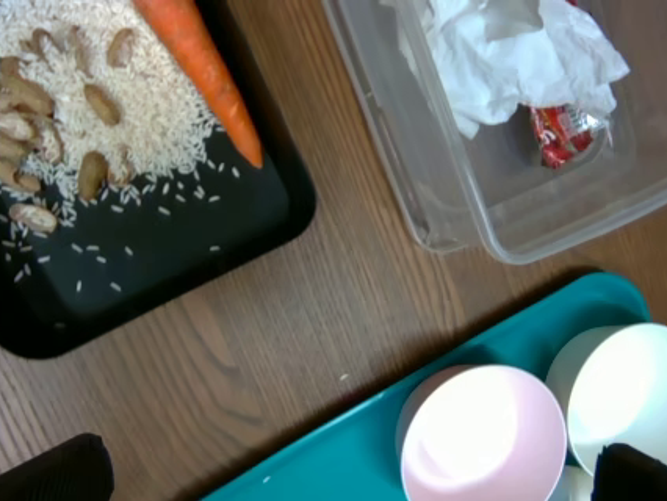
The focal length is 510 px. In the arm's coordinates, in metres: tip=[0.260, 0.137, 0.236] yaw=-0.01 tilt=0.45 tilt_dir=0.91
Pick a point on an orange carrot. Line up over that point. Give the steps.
Orange carrot: at (173, 32)
Where the gripper would land: (246, 296)
Error right in the image ≈ -0.040 m
Error up in the image ≈ 0.150 m
Image right, in the arm's axes = (cos(yaw), sin(yaw)) = (cos(-0.01), sin(-0.01)) = (1.000, -0.010)
Image up, in the arm's axes = (-sin(yaw), cos(yaw)) = (0.010, 1.000)
Move = error right × image right + error up × image up = -0.040 × (1.000, -0.010) + 0.150 × (0.010, 1.000) = (-0.038, 0.150) m
New position = tip + move = (0.260, 0.137) + (-0.038, 0.150) = (0.222, 0.287) m
Length of the move = √((-0.038)² + 0.150²) = 0.155 m
Lined up to begin with (within 0.02 m)? 0.155 ≥ 0.02, so no
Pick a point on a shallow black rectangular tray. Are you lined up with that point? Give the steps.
Shallow black rectangular tray: at (44, 318)
Where the gripper would land: (246, 296)
Error right in the image ≈ -0.117 m
Error up in the image ≈ -0.011 m
Image right, in the arm's axes = (cos(yaw), sin(yaw)) = (cos(-0.01), sin(-0.01)) = (1.000, -0.010)
Image up, in the arm's axes = (-sin(yaw), cos(yaw)) = (0.010, 1.000)
Move = error right × image right + error up × image up = -0.117 × (1.000, -0.010) + (-0.011) × (0.010, 1.000) = (-0.117, -0.010) m
New position = tip + move = (0.260, 0.137) + (-0.117, -0.010) = (0.143, 0.127) m
Length of the move = √((-0.117)² + (-0.010)²) = 0.117 m
Lined up (within 0.02 m)? 0.117 ≥ 0.02, so no
